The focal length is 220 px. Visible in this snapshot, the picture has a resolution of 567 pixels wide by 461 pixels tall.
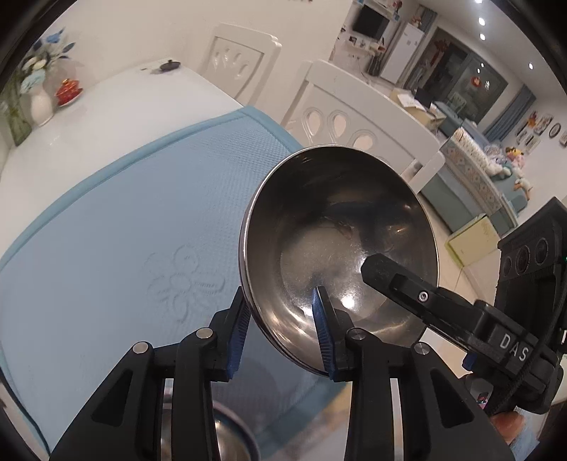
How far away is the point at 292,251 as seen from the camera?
131mm

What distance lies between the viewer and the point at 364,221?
0.128 metres

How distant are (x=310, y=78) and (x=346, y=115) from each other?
0.377ft

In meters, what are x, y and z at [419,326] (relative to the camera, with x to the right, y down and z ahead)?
(0.076, 0.050, 0.095)

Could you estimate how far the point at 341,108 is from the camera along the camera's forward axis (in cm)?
37.6

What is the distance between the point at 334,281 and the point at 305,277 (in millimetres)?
19

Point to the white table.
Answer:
(106, 106)

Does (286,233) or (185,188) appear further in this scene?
(185,188)

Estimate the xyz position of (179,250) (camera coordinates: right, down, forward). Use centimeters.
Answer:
(-13.1, 1.8, 25.6)

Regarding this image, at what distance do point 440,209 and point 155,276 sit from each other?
1.985 metres

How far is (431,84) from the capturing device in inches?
109.78

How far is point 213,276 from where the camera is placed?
0.832 ft

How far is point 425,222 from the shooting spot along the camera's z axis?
110mm

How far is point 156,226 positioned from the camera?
0.261m

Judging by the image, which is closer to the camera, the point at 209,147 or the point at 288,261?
the point at 288,261

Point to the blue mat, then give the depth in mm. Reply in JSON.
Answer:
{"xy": [123, 212], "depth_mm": 255}

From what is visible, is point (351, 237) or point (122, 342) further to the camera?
point (122, 342)

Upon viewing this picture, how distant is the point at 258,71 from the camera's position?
19.44 inches

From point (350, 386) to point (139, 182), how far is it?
0.427m
